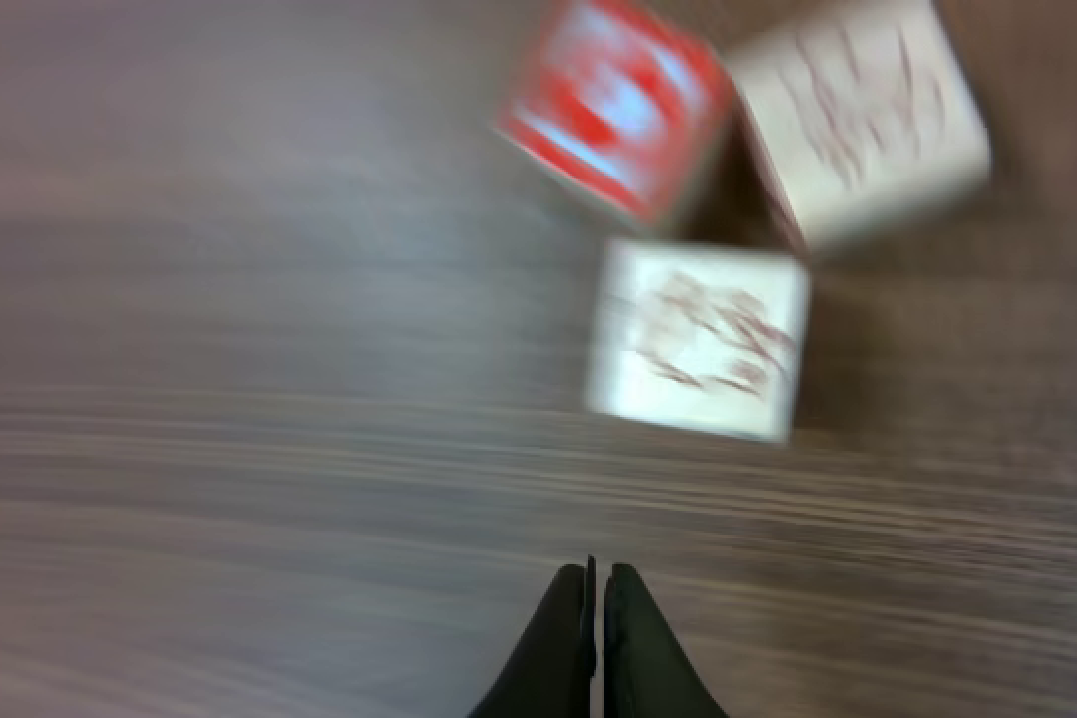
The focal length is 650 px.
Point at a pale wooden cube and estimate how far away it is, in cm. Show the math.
Position in the image: (705, 306)
Edge pixels: (688, 427), (710, 249)
Apparent size = sqrt((710 - 688)**2 + (427 - 249)**2) = 179 px
Real size ~ 3.1 cm
Depth = focal length * real size / apparent size = 650 * 3.1 / 179 = 11.3 cm
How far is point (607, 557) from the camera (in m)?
0.149
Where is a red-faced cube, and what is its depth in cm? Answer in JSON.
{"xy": [619, 106], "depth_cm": 11.6}
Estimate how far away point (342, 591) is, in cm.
16.9
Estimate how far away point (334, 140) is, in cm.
16.9
